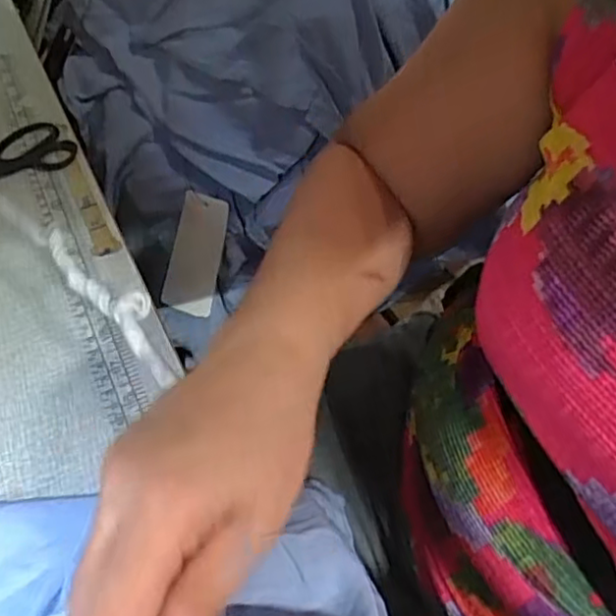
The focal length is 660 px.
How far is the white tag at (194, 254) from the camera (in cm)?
63.6
